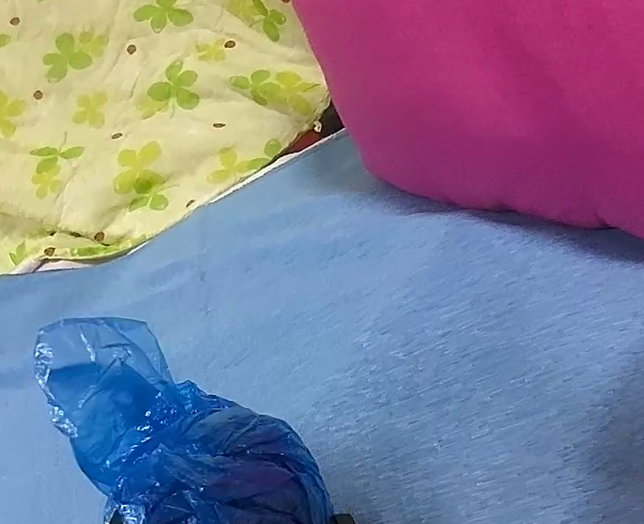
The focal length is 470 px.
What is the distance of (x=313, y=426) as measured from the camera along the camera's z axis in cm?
23.9

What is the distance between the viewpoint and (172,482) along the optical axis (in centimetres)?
9.5

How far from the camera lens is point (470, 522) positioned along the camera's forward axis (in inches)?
6.55

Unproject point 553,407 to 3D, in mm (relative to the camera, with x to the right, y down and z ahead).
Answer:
(111, 59, 196)

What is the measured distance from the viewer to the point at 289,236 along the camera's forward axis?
0.43 metres

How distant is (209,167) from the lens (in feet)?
2.42

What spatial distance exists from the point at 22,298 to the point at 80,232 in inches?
7.84

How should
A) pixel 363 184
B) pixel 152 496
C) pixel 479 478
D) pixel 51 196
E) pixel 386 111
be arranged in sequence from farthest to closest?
pixel 51 196
pixel 363 184
pixel 386 111
pixel 479 478
pixel 152 496

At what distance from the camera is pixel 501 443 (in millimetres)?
192

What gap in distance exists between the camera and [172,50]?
76.3 centimetres

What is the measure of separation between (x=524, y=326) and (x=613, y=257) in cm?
8.3

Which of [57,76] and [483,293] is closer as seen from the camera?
[483,293]

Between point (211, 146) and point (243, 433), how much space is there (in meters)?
0.69

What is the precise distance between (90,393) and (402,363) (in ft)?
0.58

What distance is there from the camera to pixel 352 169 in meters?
0.51

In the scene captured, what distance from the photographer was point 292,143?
746 millimetres

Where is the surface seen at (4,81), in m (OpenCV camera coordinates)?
(-0.579, -0.408, 0.733)

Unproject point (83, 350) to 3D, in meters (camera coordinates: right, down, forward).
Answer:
(-0.065, 0.022, 0.116)

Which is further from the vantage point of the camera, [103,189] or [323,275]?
[103,189]

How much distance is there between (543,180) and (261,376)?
0.21m

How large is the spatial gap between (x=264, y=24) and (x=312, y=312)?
608 mm

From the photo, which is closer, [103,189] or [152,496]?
[152,496]

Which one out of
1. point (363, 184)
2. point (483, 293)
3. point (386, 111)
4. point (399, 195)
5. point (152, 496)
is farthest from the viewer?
point (363, 184)
